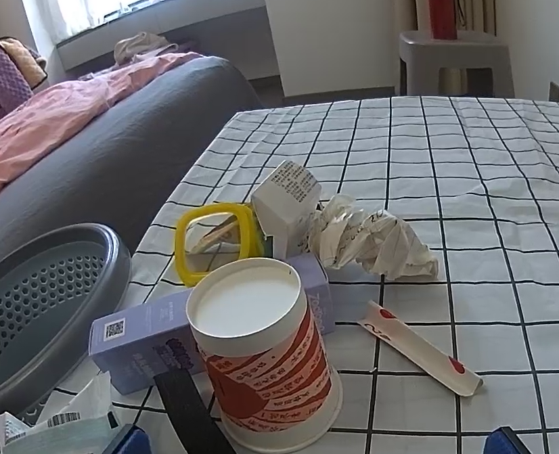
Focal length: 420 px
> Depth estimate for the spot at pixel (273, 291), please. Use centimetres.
It's roughly 18.0 centimetres from the lens.
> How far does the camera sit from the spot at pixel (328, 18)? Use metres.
Looks like 1.872 metres.
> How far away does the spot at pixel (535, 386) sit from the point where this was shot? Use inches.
7.3 inches, roughly.
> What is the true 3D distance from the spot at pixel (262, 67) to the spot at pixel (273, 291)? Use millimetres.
~2449 millimetres
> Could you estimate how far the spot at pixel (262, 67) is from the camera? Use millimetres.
2408 millimetres or so.
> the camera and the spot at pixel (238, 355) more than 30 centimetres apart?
no
